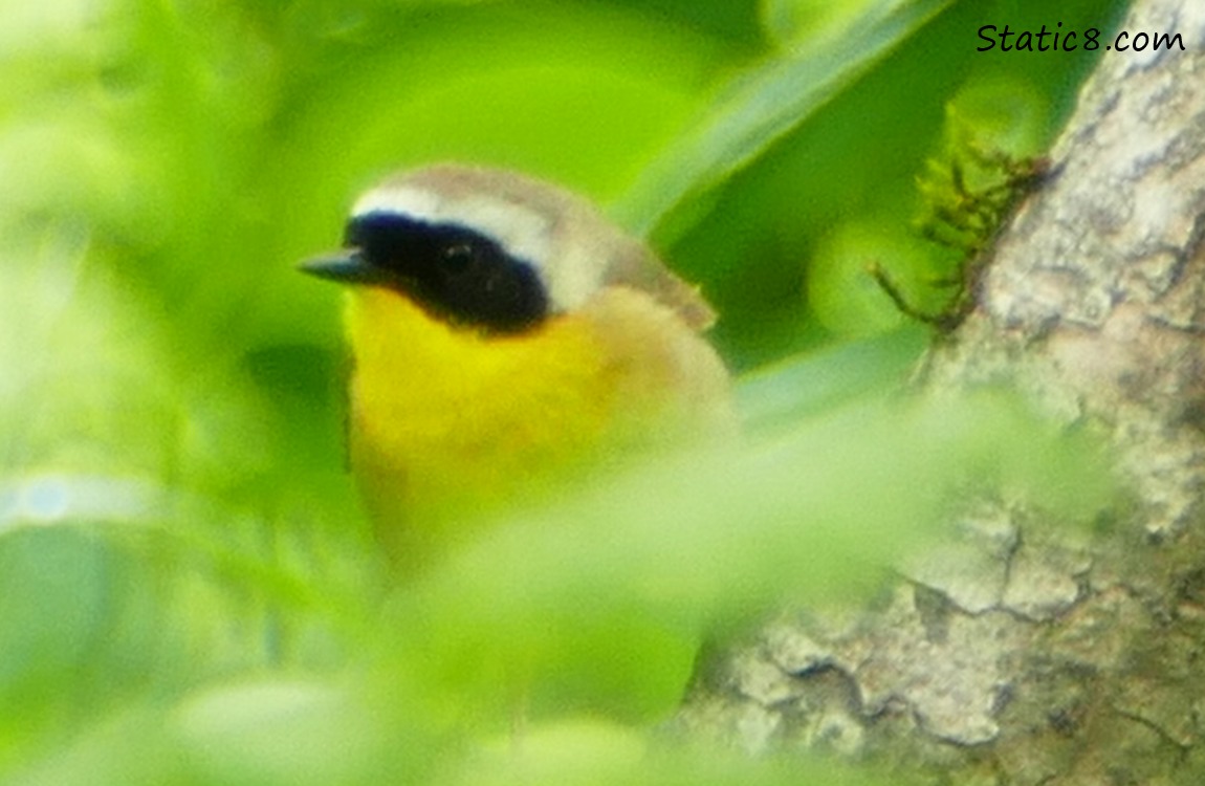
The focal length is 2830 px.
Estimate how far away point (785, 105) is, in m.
0.271
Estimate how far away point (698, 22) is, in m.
0.291
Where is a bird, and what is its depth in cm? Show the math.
Location: (506, 351)
Edge pixels: (351, 351), (716, 351)
Size in pixels = 716 - 351 = 365 px
Physical size ≈ 4.3 cm
Depth = focal length · physical size / size in pixels = 2830 · 4.3 / 365 = 33.3 cm
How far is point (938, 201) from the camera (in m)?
0.276
